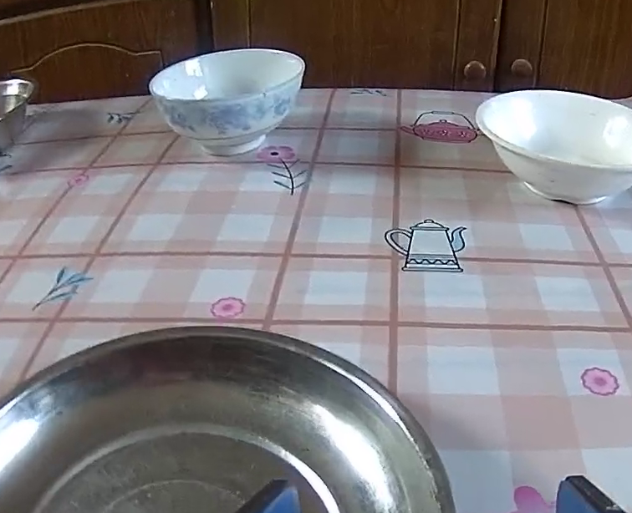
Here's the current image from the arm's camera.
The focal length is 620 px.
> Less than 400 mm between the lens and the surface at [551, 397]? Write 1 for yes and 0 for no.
1
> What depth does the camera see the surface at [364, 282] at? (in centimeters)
~36.0 cm
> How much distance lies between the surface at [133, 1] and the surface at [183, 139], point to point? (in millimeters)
~365 mm
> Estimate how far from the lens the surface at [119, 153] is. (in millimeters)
~543 mm
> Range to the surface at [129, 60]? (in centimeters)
~83.3 cm
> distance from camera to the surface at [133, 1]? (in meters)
~0.786 m
